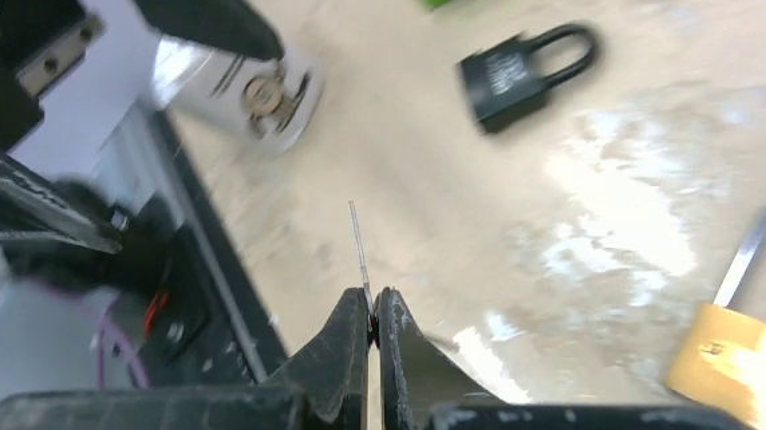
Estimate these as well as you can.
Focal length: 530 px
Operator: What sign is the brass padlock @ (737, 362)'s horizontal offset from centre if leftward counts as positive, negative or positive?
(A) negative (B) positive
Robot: A
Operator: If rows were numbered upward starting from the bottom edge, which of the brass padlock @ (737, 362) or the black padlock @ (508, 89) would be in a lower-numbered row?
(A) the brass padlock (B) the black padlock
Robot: A
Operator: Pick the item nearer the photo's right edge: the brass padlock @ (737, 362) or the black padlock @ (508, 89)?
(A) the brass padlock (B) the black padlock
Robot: A
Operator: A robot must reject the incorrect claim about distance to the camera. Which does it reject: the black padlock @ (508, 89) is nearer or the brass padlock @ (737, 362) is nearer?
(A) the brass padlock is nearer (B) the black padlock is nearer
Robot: B
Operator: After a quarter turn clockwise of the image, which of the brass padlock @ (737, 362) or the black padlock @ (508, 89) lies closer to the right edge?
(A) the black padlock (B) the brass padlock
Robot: A
